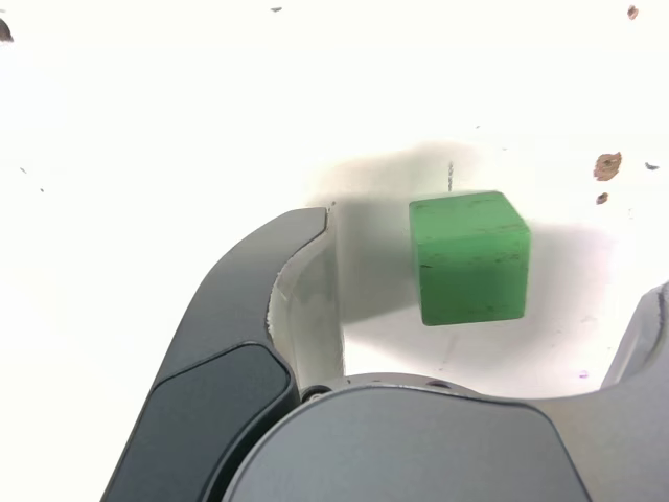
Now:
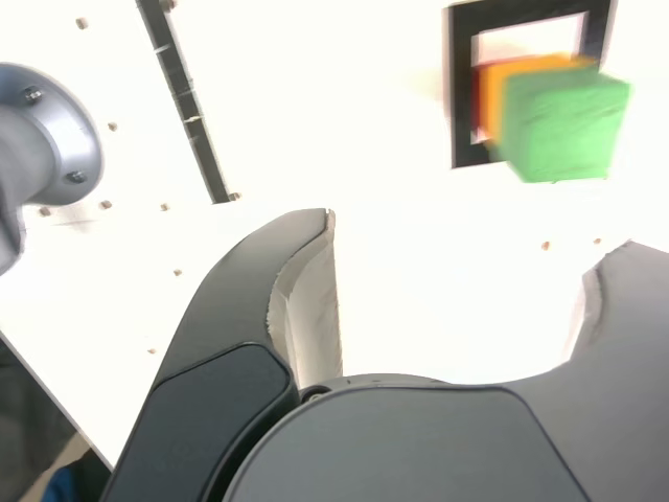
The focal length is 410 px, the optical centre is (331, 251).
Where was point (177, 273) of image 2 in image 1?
out of view
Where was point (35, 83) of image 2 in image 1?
out of view
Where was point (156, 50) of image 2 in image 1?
out of view
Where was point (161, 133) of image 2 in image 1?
out of view
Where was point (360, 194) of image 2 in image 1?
[251, 26]
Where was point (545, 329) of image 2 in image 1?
[600, 338]
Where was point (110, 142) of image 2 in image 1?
out of view
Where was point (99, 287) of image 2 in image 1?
out of view
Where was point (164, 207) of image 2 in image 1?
out of view
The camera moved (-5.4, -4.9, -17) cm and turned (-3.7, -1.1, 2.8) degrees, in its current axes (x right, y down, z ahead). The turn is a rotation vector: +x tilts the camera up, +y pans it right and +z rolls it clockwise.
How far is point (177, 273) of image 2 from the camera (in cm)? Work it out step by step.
Match in image 1: out of view, so can't triangulate
Depth ≈ 37.7 cm
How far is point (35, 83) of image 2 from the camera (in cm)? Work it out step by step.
Match in image 1: out of view, so can't triangulate
Depth ≈ 28.1 cm
